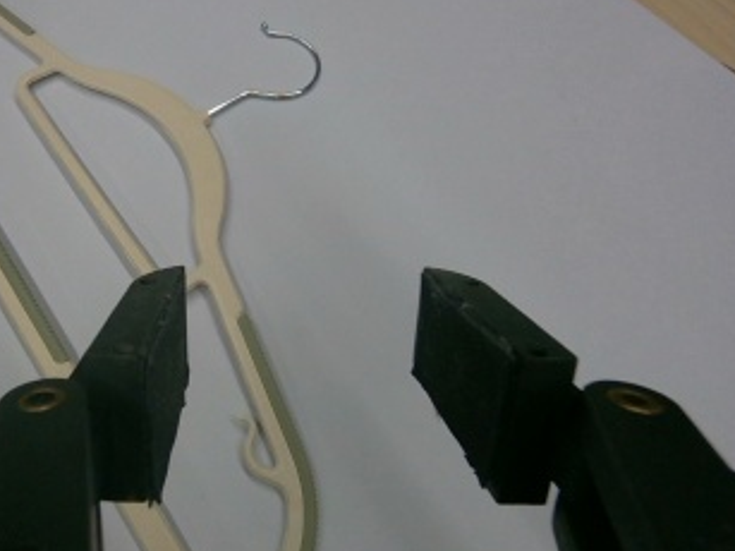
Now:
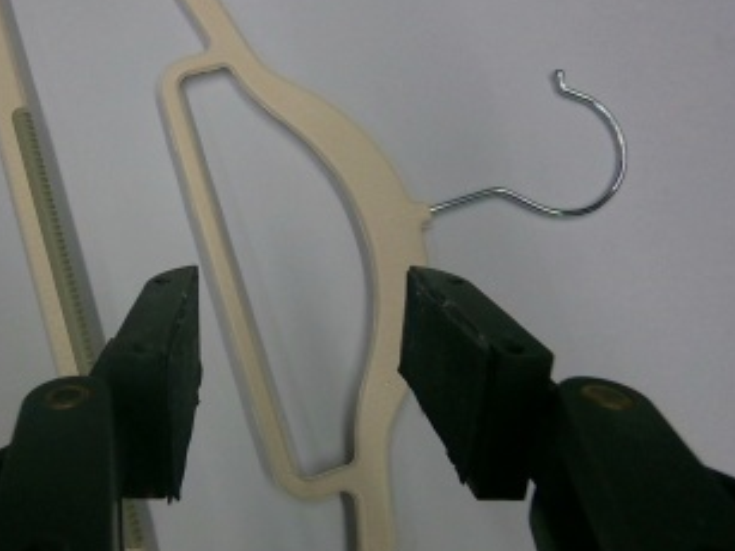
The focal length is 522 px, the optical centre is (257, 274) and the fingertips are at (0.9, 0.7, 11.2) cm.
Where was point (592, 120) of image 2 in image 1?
[294, 46]
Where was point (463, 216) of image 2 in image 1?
[232, 115]
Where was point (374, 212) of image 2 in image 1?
[174, 124]
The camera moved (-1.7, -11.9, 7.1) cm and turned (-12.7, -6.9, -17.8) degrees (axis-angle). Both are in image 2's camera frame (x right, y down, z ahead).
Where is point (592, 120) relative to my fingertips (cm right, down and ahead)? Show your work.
In image 1: (294, 46)
Lens distortion: small
Corrected for the turn = (294, 46) rotated by (12.7, 6.9, 17.8) degrees = (466, -78)
Disparity in y = -78 − 120 = -198 px
Pixels from centre = -78 − 274 = -352 px
Depth = (focal length × move down − pixels from centre × move ahead) / disparity = (522 × (-11.9) − (-352) × 7.1) / (-198) = (-6211.8 − (-2499.2)) / (-198) = -3712.6 / (-198) = 18.8 cm
Right of the camera = (x − centre x) × depth / focal length = (592 − 257) × 18.8 / 522 = 12.1 cm
Down from the camera = (y − centre y) × depth / focal length = (120 − 274) × 18.8 / 522 = -5.5 cm
Offset = (right, down, depth) − fingertips = (12.1, -5.5, 18.8) − (0.9, 0.7, 11.2) = (11.2, -6.2, 7.6) cm
If I closed now, would that point be between the fingertips? no
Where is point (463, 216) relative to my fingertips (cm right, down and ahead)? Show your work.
In image 1: (232, 115)
Lens distortion: small
Corrected for the turn = (232, 115) rotated by (12.7, 6.9, 17.8) degrees = (369, -13)
Disparity in y = -13 − 216 = -229 px
Pixels from centre = -13 − 274 = -287 px
Depth = (focal length × move down − pixels from centre × move ahead) / disparity = (522 × (-11.9) − (-287) × 7.1) / (-229) = (-6211.8 − (-2037.7)) / (-229) = -4174.1 / (-229) = 18.2 cm
Right of the camera = (x − centre x) × depth / focal length = (463 − 257) × 18.2 / 522 = 7.2 cm
Down from the camera = (y − centre y) × depth / focal length = (216 − 274) × 18.2 / 522 = -2.0 cm
Offset = (right, down, depth) − fingertips = (7.2, -2.0, 18.2) − (0.9, 0.7, 11.2) = (6.3, -2.7, 7.0) cm
If I closed now, would that point be between the fingertips? no
